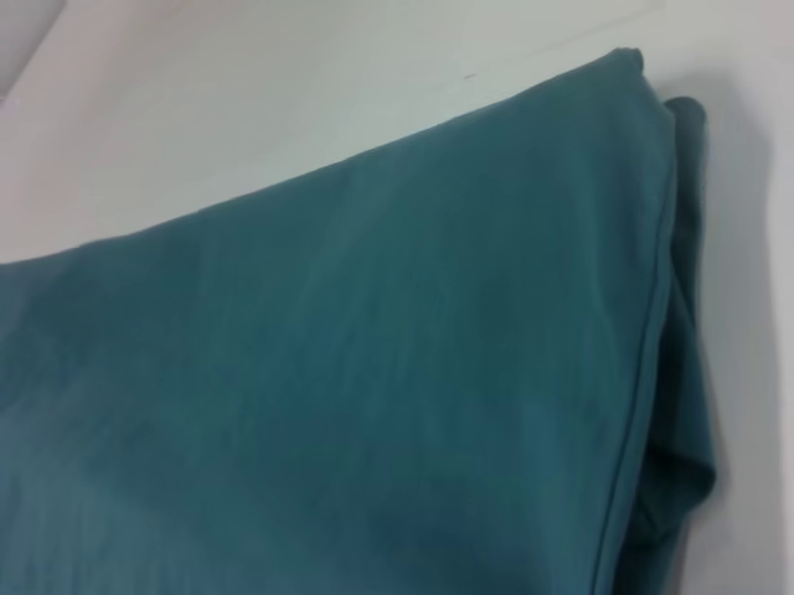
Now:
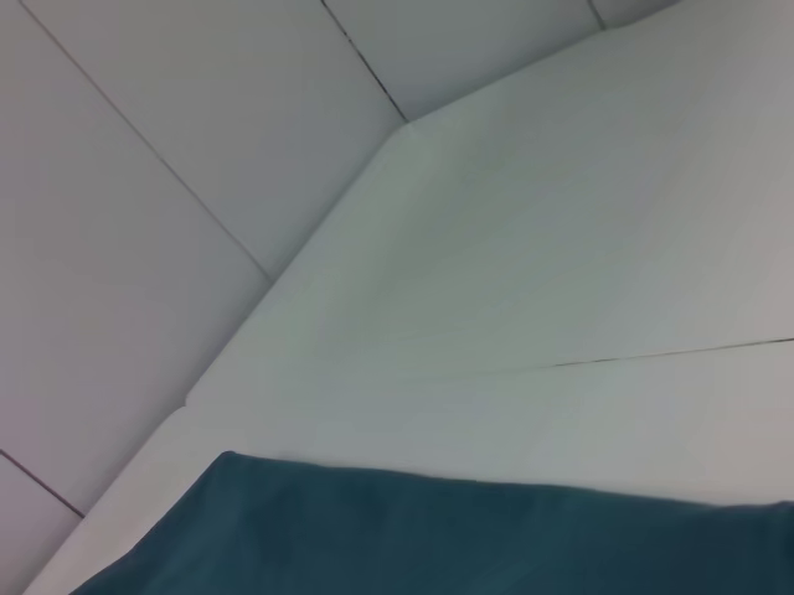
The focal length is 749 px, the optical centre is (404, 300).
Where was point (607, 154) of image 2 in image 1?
out of view
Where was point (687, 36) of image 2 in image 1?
out of view
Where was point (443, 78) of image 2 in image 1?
out of view
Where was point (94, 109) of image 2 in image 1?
out of view
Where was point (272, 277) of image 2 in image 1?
out of view
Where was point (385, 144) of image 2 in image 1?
out of view
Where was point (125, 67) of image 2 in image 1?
out of view
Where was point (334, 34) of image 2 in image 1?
out of view
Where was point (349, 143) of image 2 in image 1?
out of view
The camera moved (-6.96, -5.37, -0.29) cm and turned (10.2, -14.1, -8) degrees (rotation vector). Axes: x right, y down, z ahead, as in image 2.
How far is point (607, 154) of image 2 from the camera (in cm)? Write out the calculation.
Match in image 1: out of view, so can't triangulate
Depth by eye ≈ 70.3 cm
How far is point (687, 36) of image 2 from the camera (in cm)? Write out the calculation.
Match in image 1: out of view, so can't triangulate
Depth by eye ≈ 79.1 cm
